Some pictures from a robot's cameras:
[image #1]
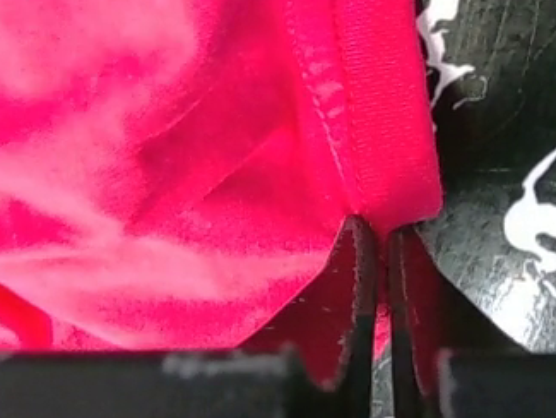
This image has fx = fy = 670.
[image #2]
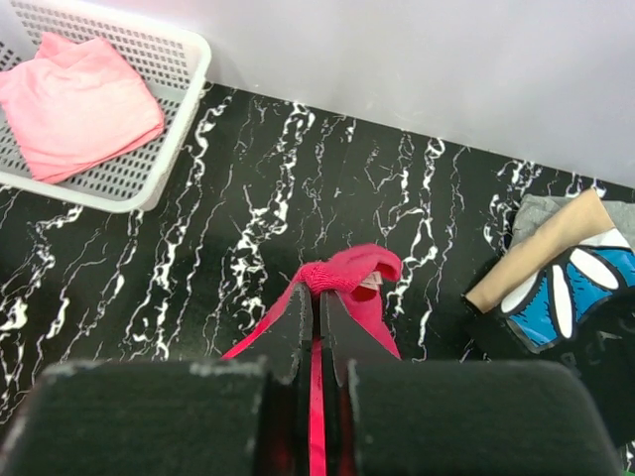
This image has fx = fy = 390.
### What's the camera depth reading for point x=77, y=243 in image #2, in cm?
52.6 centimeters

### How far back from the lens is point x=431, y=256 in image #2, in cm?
54.4 centimeters

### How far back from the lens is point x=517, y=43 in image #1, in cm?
11.9 centimeters

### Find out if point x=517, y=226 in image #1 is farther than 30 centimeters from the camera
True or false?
false

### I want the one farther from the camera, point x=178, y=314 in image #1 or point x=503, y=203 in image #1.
point x=178, y=314 in image #1

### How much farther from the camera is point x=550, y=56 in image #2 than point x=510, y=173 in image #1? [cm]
28.0 centimeters

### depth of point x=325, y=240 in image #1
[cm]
15.2 centimeters

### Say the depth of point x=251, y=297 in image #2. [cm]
51.6 centimeters

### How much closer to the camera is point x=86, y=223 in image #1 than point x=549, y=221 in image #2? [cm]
34.8 centimeters

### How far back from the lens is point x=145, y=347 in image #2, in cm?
49.1 centimeters

